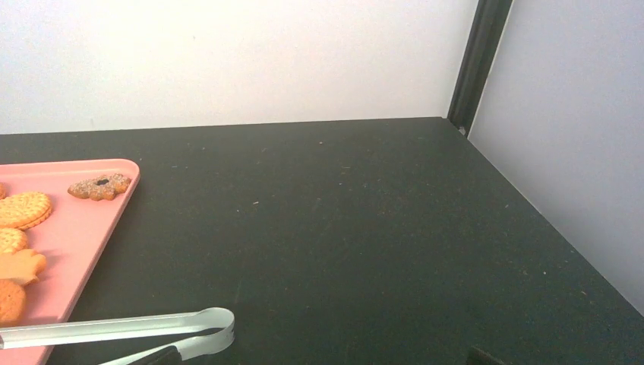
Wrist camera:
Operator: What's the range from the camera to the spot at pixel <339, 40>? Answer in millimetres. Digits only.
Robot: 445
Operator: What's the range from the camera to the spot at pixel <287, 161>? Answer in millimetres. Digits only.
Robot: 386
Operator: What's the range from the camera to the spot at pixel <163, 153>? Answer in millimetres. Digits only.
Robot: 396
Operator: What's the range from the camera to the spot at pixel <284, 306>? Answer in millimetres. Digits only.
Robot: 232
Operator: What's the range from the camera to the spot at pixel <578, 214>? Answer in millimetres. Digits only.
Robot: 339
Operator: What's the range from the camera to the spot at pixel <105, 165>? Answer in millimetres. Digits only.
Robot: 357
